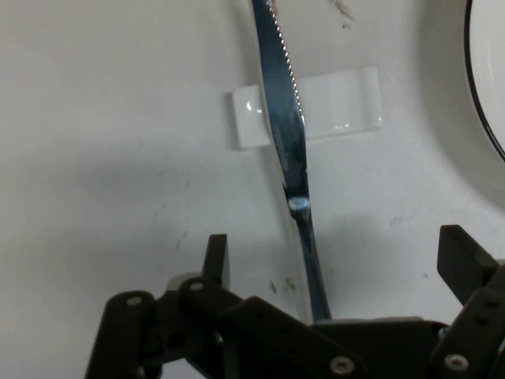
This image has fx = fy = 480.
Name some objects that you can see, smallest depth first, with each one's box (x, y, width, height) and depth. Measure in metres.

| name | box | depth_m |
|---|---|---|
| white plate | [465, 0, 40, 160] | 0.219 |
| silver table knife | [252, 0, 79, 321] | 0.238 |

